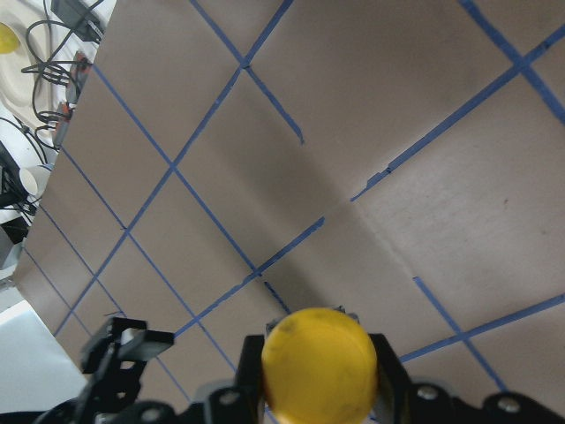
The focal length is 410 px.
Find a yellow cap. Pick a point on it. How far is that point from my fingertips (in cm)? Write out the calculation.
Where the fingertips would meet: pixel (314, 359), depth ≈ 16.0 cm
Yellow cap: pixel (319, 358), depth ≈ 13.4 cm
Forward = object depth − fingertip depth = 13.4 − 16.0 = -2.6 cm
Right of the fingertips ≈ 0.0 cm
Down from the fingertips ≈ -1.0 cm
Straight-line distance = √(forward² + right² + down²) = √((-2.6)² + 0.0² + (-1.0)²) = 2.8 cm
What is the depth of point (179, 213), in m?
0.767
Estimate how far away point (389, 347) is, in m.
0.144
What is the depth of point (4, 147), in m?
1.186
